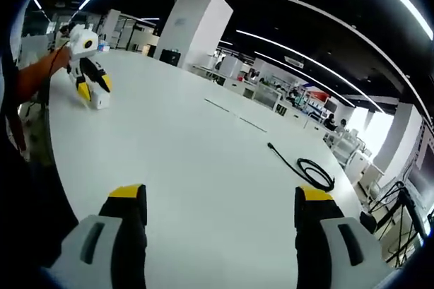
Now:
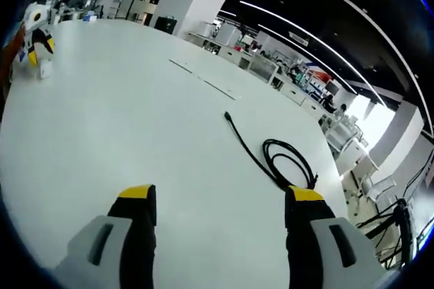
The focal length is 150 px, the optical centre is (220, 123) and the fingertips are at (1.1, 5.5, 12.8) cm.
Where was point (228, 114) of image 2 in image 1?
[270, 143]
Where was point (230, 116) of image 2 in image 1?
[272, 145]
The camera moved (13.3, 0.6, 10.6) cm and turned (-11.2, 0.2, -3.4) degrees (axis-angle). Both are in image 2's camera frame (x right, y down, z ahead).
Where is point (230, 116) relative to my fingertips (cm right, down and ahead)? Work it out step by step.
Same point in image 1: (272, 145)
Lens distortion: too large to triangulate
Depth ≈ 32.6 cm
Right of the camera = (x − centre x) × depth / focal length = (230 − 220) × 32.6 / 150 = 2.2 cm
Down from the camera = (y − centre y) × depth / focal length = (116 − 123) × 32.6 / 150 = -1.5 cm
Offset = (right, down, depth) − fingertips = (2.2, -1.5, 32.6) − (1.1, 5.5, 12.8) = (1.1, -7.0, 19.8) cm
Between the fingers? no
